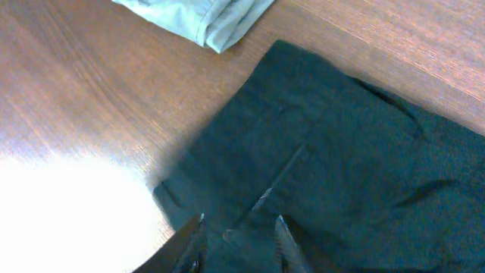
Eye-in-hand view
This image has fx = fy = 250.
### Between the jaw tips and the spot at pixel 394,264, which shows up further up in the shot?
the jaw tips

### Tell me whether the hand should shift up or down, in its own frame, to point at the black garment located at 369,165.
down

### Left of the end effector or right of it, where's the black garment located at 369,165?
right

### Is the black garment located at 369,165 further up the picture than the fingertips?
yep

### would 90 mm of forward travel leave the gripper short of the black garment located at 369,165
yep

